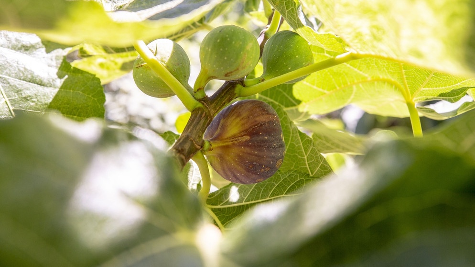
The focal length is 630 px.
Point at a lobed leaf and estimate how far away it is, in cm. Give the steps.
Position in the image: (279, 183)
Edge pixels: (220, 221), (311, 139)
Apparent size = √((311 − 220)² + (221 − 139)²) = 122 px
Actual size ≈ 7.5 cm
Depth = focal length × actual size ÷ apparent size = 630 × 7.5 ÷ 122 = 38.7 cm
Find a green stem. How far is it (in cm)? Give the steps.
Position in the image: (294, 75)
Edge pixels: (237, 93), (353, 55)
Apparent size = √((353 − 237)² + (93 − 55)²) = 122 px
Actual size ≈ 6.7 cm
Depth = focal length × actual size ÷ apparent size = 630 × 6.7 ÷ 122 = 34.6 cm
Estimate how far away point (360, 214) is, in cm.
22.8
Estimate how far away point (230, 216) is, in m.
0.38
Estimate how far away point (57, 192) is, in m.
0.23
